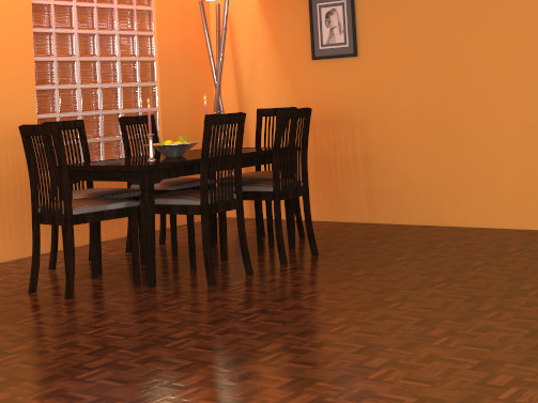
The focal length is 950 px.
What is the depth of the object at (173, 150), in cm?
510.8
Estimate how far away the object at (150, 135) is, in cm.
485.5
